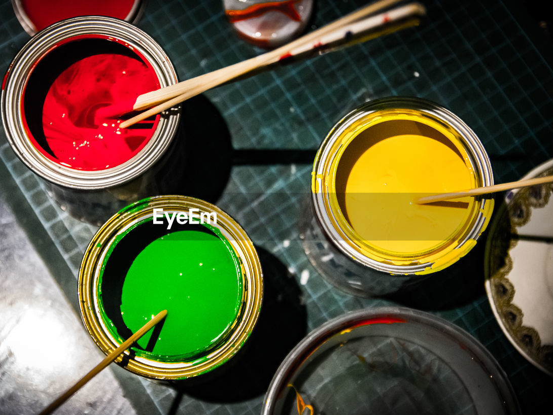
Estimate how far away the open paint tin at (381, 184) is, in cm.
53.5
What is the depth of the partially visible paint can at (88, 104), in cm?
52.0
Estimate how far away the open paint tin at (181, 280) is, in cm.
52.8
